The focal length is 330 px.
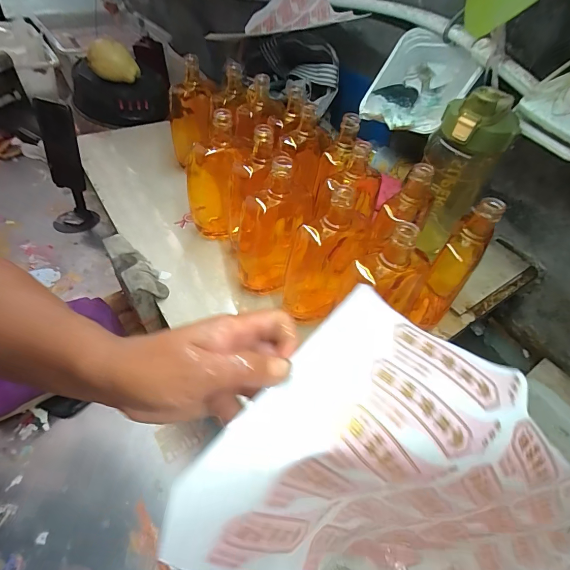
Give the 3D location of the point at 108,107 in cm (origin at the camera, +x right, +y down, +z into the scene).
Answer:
(-41.4, -41.7, 78.7)

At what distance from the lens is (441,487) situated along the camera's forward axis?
0.832 ft

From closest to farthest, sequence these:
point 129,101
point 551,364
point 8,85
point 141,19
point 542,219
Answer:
point 542,219
point 551,364
point 129,101
point 8,85
point 141,19

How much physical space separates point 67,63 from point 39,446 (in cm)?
128.4

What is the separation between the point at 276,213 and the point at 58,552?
47.9 cm

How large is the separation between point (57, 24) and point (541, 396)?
5.530 ft

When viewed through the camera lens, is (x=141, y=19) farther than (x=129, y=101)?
Yes

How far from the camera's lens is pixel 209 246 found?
573 mm

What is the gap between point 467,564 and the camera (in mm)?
375

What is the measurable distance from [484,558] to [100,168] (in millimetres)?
852

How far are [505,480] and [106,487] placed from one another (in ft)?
1.502

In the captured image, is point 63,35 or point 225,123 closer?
point 225,123

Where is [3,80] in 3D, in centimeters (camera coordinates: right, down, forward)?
(-73.3, -53.4, 87.2)

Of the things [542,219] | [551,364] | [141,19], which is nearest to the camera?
[542,219]

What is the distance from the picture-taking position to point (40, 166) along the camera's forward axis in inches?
33.92

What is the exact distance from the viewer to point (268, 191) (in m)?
0.404

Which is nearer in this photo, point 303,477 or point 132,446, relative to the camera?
point 303,477

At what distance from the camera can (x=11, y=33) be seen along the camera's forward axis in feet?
3.582

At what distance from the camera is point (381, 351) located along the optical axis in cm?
24.7

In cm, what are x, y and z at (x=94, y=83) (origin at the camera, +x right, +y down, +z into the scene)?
(-43.7, -46.4, 76.9)

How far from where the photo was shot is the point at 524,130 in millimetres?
414

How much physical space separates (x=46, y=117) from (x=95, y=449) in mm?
589

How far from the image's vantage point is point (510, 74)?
17.12 inches
